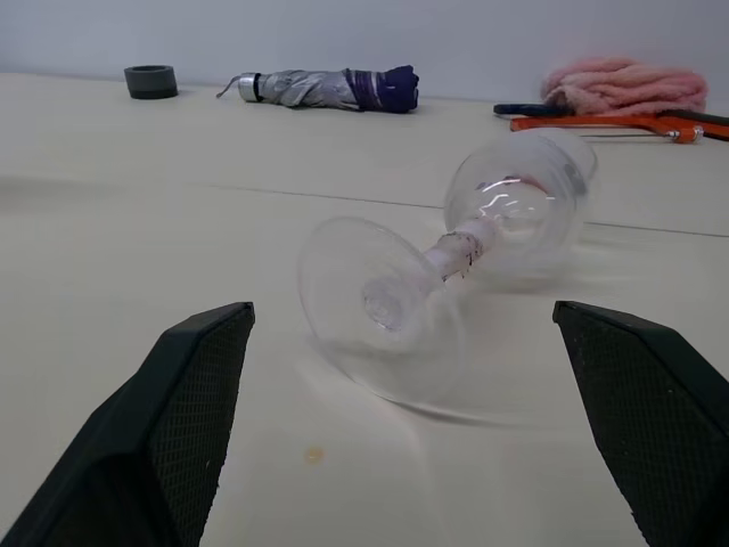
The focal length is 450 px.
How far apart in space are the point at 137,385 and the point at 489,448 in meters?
0.118

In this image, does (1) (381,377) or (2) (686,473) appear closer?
(2) (686,473)

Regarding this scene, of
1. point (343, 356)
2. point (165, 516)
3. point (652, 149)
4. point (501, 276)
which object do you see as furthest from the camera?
point (652, 149)

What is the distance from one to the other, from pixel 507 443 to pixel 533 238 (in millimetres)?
122

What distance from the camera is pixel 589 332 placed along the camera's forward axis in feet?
0.294

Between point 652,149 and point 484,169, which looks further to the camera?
point 652,149

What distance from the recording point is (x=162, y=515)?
60 mm

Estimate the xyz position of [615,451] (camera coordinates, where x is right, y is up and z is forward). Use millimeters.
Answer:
(46, -32, 79)

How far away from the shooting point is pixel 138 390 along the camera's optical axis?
64mm

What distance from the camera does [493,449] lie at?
145 millimetres

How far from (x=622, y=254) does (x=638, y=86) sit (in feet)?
1.348

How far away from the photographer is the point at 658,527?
6.8cm

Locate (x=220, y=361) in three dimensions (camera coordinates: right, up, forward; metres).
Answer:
(-0.025, -0.016, 0.081)

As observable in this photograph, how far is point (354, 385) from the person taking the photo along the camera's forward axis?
0.173 m

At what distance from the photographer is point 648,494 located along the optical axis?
2.76 inches

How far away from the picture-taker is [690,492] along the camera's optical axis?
6.2 cm

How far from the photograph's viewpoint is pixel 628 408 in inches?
2.99

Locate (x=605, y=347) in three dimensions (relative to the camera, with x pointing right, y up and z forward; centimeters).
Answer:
(4.6, -1.4, 8.3)

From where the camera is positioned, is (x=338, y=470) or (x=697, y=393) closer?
(x=697, y=393)

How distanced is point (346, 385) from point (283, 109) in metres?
0.477

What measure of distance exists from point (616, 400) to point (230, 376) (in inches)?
2.80

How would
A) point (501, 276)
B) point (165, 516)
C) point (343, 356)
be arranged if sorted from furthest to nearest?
point (501, 276), point (343, 356), point (165, 516)

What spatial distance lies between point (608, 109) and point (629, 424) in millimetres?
584
